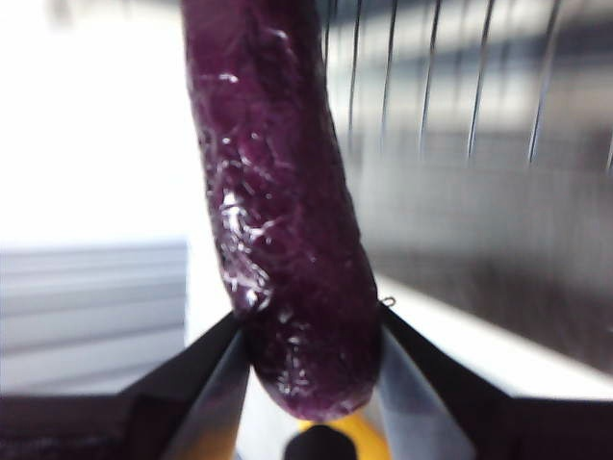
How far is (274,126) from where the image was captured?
0.097 metres

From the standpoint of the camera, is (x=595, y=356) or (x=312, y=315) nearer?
(x=312, y=315)

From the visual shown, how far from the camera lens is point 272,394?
110mm

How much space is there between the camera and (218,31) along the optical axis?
0.095 metres

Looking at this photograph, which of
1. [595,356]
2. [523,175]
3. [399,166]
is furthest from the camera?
[399,166]

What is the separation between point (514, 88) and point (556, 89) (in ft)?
0.070

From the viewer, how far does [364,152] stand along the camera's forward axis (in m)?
0.310

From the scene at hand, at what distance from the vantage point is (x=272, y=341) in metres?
0.104

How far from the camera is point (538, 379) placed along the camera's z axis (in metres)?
0.211

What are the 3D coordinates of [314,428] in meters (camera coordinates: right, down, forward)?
(0.006, 0.145, 0.318)

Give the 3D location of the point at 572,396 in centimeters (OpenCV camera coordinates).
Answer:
(12.2, 7.7, 19.8)

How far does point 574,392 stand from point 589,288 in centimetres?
4.9

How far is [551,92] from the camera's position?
199 millimetres

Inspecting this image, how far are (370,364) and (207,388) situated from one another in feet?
0.138

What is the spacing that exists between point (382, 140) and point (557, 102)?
116mm

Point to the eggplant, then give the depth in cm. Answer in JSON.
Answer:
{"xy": [279, 191], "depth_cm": 9.8}

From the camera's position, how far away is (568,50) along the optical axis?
19.1 cm

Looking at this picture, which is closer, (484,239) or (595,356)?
(595,356)
